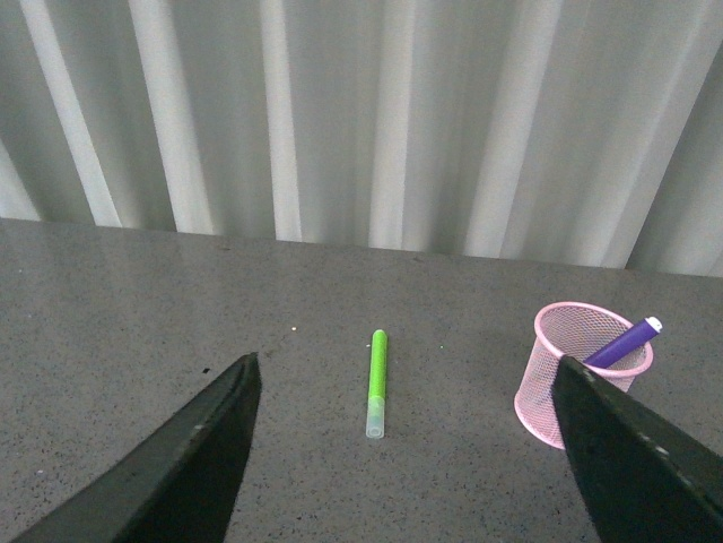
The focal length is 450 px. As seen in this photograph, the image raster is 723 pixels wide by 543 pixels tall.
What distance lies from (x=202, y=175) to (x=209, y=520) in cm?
62.9

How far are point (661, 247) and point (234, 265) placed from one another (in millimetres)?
638

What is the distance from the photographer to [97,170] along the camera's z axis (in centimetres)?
64.0

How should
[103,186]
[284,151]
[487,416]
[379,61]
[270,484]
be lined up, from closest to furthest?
[270,484]
[487,416]
[379,61]
[284,151]
[103,186]

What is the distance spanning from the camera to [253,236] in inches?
29.06

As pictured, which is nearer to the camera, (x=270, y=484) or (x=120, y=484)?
(x=120, y=484)

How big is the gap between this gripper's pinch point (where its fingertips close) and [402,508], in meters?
0.277

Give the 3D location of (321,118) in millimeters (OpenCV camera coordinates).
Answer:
(-53, -212, 597)

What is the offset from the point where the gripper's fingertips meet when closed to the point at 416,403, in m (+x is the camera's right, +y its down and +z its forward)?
(0.043, 0.096, 0.322)

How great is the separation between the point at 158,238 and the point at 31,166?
0.228 m

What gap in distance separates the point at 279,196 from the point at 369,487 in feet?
1.420

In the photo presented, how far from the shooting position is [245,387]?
8.9 centimetres

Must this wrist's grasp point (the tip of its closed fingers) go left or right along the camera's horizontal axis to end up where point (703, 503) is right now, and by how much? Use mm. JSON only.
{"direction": "right", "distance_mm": 38}

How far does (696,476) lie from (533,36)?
0.549m

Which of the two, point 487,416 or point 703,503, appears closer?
point 703,503

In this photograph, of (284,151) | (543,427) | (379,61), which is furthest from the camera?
(284,151)

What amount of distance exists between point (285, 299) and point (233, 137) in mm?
263

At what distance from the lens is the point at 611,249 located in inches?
25.61

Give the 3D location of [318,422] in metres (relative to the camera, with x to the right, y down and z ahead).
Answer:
(-0.038, 0.127, 0.398)

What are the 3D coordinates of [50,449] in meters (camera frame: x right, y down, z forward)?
(-0.253, 0.139, 0.363)

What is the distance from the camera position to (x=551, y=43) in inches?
19.73

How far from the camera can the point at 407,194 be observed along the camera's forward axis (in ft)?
2.035

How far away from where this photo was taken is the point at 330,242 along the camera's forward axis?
714 millimetres

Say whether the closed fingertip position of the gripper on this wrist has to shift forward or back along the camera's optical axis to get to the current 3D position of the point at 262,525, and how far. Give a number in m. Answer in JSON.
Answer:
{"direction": "forward", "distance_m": 0.217}

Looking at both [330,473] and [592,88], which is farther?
[592,88]

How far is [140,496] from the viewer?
60 mm

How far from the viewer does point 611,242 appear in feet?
2.109
